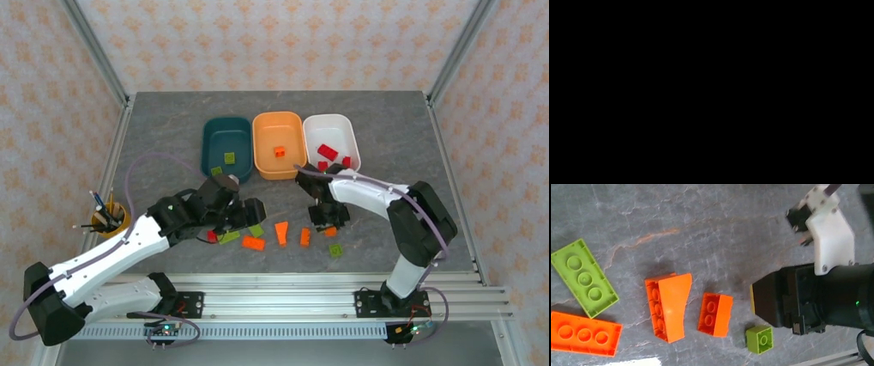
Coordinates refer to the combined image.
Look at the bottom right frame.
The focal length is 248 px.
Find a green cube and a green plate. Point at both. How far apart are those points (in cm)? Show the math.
Green cube: at (760, 339), depth ≈ 33.7 cm
Green plate: at (582, 277), depth ≈ 21.7 cm
Difference across the image ≈ 21.0 cm
Depth difference = 33.7 - 21.7 = 12.0 cm
Straight-line distance = √(difference across the image² + depth difference²) = √(21.0² + 12.0²) = 24.2 cm
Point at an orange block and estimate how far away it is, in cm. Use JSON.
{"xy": [715, 313], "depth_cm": 27.9}
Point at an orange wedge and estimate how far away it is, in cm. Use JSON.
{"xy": [670, 306], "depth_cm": 24.2}
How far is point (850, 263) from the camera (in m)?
0.239
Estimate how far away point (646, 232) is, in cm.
25.4
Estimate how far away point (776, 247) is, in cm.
36.7
